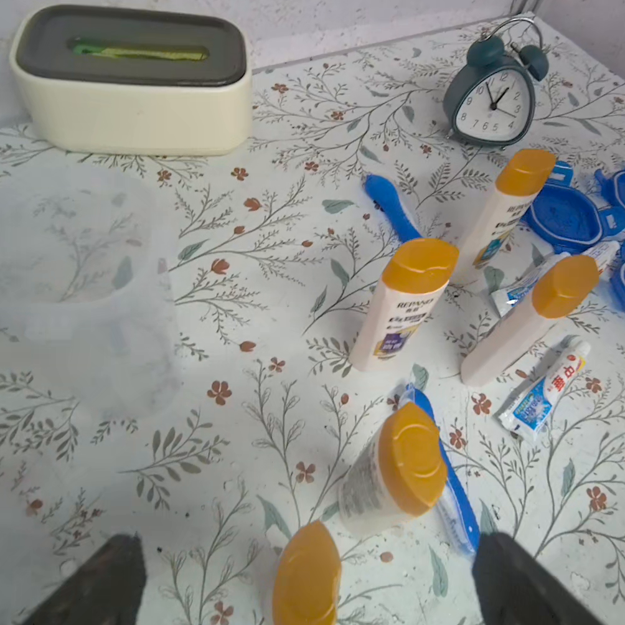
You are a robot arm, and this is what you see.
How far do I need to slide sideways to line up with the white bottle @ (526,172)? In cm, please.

Just about 13.7 cm to the right.

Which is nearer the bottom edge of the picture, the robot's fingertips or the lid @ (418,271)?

The robot's fingertips are nearer the bottom of the picture than the lid @ (418,271).

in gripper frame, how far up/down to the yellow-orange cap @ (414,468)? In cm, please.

Shift 4.0 cm down.

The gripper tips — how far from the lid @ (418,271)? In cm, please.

Roughly 15.9 cm.

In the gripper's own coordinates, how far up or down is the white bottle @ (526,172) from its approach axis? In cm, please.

Move 4.4 cm up.

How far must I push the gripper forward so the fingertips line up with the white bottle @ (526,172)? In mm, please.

It's 227 mm.

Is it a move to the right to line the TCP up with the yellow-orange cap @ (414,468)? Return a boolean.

True

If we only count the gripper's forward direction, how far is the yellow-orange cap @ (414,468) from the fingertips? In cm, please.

6.4 cm more.

